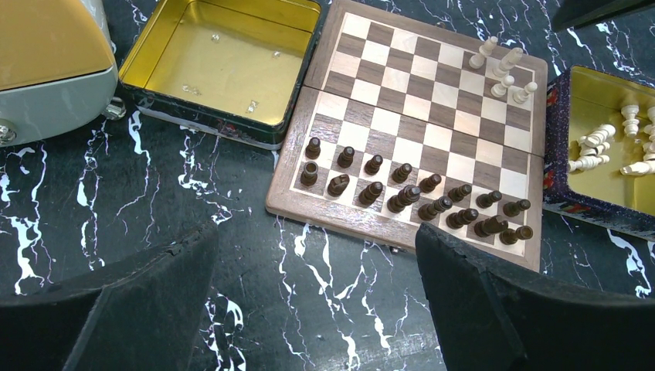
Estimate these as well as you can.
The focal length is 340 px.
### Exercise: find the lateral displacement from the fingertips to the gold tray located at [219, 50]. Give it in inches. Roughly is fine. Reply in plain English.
Relative to the jaws, the side-to-side position of the gold tray located at [219, 50] is 5in left.

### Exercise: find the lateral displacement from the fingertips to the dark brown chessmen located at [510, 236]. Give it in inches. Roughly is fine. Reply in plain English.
Relative to the jaws, the side-to-side position of the dark brown chessmen located at [510, 236] is 8in right.

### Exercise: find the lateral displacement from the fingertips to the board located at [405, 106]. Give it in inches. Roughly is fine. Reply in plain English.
Relative to the jaws, the side-to-side position of the board located at [405, 106] is 4in right.

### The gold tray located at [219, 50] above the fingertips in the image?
Yep.

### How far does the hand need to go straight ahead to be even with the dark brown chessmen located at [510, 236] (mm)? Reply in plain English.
The fingertips would come level with the dark brown chessmen located at [510, 236] after a forward move of 95mm.

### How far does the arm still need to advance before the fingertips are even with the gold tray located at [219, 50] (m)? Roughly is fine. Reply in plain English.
The gold tray located at [219, 50] lies ahead of the gripper tips, along the gripper axis, by 0.30m.

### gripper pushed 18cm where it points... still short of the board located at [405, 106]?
yep

